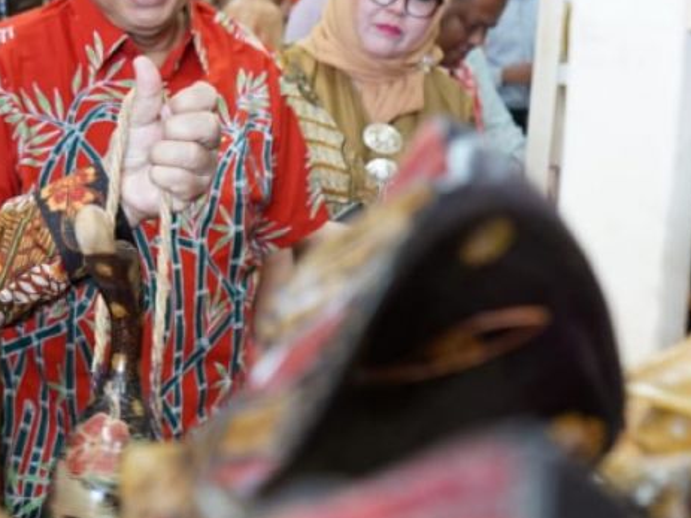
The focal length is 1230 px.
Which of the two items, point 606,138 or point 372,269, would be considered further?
point 606,138

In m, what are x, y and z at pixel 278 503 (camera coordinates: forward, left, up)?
(0.40, 0.02, -0.08)

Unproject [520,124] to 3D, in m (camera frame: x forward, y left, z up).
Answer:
(5.20, -0.71, 0.56)

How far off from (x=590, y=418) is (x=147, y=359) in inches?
65.5

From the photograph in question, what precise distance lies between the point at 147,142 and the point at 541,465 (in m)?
1.17

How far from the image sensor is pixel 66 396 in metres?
2.13

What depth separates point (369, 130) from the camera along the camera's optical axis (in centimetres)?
295

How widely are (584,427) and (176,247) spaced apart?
5.50 ft

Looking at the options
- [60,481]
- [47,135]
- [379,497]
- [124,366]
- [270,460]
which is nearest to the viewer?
[379,497]

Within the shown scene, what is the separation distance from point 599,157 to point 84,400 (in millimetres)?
1431

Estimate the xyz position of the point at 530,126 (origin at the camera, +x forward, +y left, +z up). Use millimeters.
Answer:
(2800, -406, 297)

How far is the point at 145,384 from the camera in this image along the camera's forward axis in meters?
2.10

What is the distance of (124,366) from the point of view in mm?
1340

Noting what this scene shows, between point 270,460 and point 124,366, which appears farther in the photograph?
point 124,366

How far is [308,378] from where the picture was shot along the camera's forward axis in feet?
1.40

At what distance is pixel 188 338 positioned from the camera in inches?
86.3

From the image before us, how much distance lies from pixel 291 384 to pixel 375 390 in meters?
0.06

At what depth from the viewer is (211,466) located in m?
0.43

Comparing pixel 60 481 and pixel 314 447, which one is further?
pixel 60 481

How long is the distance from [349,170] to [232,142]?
0.64 m

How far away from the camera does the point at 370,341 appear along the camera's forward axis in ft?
1.55

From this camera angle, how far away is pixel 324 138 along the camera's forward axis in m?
2.83

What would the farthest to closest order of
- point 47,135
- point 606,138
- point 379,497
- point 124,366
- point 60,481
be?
point 47,135
point 124,366
point 60,481
point 606,138
point 379,497
